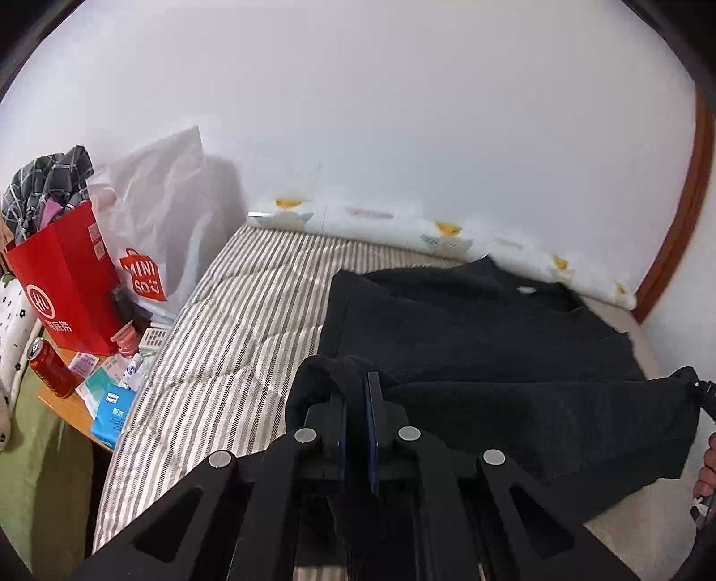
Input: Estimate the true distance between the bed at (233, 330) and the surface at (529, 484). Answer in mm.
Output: Approximately 262 mm.
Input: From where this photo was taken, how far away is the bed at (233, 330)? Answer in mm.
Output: The camera is 252 mm from the bed at (233, 330).
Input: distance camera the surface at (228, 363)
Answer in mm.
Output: Roughly 226 mm from the viewpoint.
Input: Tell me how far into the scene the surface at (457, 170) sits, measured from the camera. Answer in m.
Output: Maybe 0.356 m.
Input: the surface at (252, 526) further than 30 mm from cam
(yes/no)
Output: yes
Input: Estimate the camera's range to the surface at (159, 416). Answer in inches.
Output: I'd say 6.8 in.
